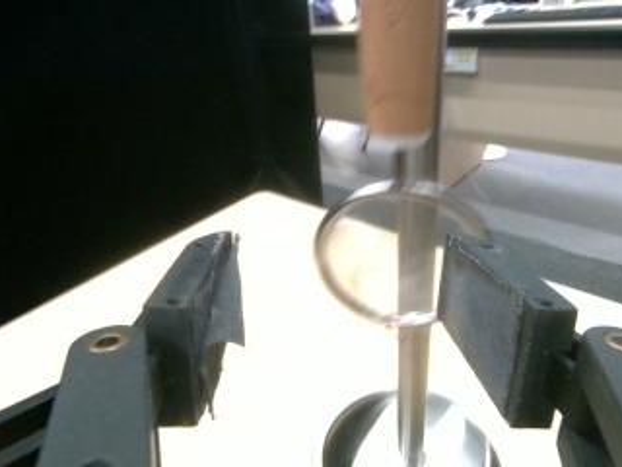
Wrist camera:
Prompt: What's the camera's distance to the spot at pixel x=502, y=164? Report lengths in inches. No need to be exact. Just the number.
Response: 78

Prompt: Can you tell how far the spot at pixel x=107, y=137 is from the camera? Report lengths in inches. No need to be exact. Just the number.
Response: 31

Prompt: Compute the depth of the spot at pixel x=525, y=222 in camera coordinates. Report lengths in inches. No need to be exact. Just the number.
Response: 61

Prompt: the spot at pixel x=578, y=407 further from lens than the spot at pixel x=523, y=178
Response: no

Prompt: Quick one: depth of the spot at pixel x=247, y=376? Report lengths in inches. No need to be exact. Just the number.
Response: 16

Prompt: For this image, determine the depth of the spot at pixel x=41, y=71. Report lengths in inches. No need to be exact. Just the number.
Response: 28

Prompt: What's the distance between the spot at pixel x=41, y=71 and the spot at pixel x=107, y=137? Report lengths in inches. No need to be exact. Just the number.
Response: 6

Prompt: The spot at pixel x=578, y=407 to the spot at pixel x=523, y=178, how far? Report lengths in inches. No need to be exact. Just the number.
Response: 78

